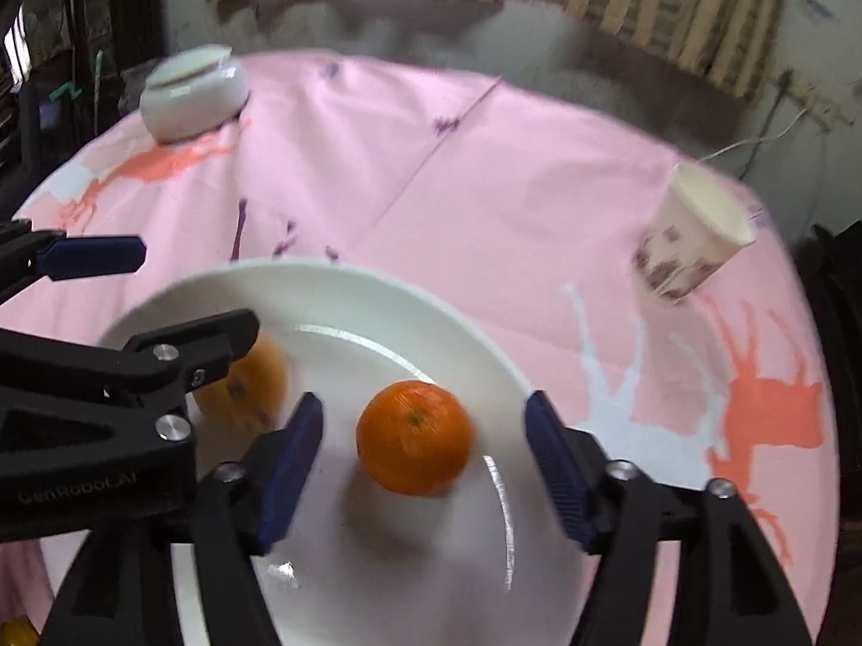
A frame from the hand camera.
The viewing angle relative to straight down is 32 deg.
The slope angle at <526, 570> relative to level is 41 deg.
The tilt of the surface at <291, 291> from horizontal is 36 deg.
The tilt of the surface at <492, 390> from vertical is 54 deg.
